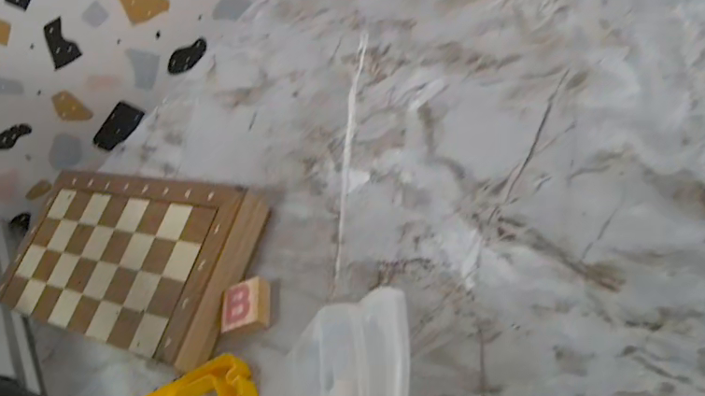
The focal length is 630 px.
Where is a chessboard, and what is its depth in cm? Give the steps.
Pixel: (132, 257)
Opposite edges: (100, 341), (158, 179)
Span in the image = √((158 − 100)² + (341 − 179)²) = 172 px
Real span ≈ 11.9 cm
Depth = focal length × real span / span in the image = 630 × 11.9 / 172 = 43.6 cm
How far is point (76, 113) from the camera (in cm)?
63.6
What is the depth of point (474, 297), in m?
0.35
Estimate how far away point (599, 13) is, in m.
0.40
